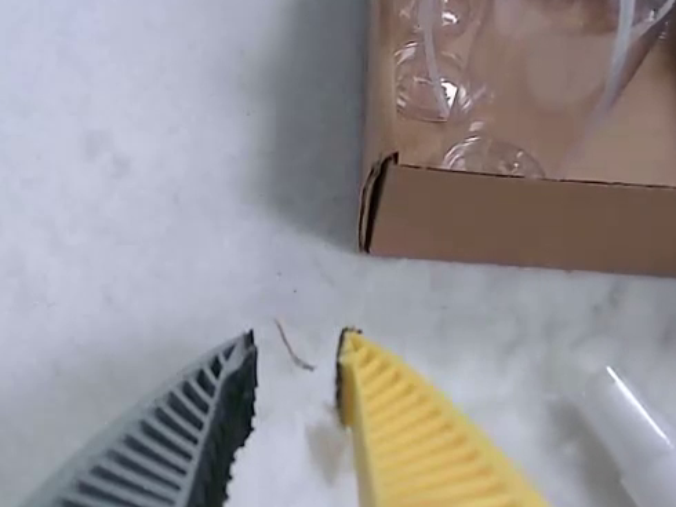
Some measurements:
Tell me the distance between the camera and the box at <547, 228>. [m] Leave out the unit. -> 0.191
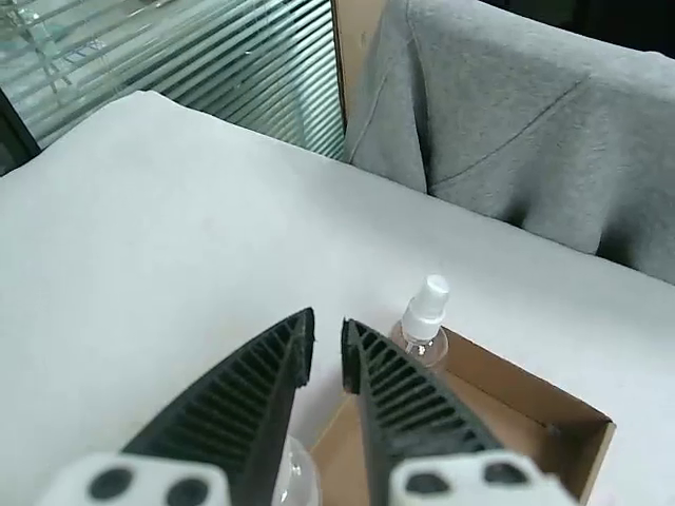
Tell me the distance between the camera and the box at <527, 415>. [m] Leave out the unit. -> 0.350
